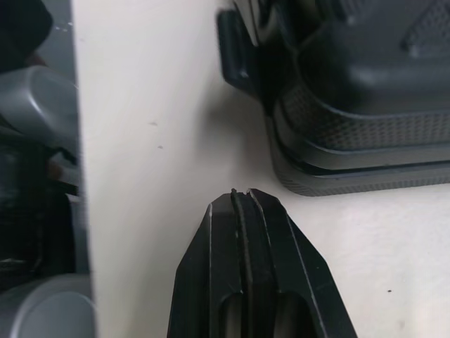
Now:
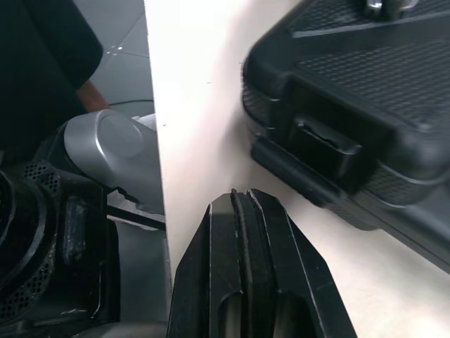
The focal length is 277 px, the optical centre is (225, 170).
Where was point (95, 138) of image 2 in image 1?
[27, 93]
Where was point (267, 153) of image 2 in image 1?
moved
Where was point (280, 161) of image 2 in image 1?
moved
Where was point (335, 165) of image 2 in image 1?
moved
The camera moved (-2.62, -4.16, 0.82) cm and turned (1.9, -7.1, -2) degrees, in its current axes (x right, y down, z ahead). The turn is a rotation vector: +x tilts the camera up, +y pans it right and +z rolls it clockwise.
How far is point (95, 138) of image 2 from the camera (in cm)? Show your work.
Match in image 1: (27, 93)
Lens distortion: small
With the camera's turn undone = (27, 93) rotated by (-1.9, 7.1, 2) degrees = (79, 102)
Shift in y = 102 - 138 = -36 px
Pixels from centre = 102 - 170 = -68 px
Depth = (focal length · move down - pixels from centre · move ahead) / shift = (277 · (-4.16) - (-68) · 0.82) / (-36) = (-1152.32 - (-55.76)) / (-36) = -1096.56 / (-36) = 30.5 cm
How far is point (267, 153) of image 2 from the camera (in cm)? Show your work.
Match in image 1: it moved, so can't triangulate
Estimated depth ≈ 8.8 cm
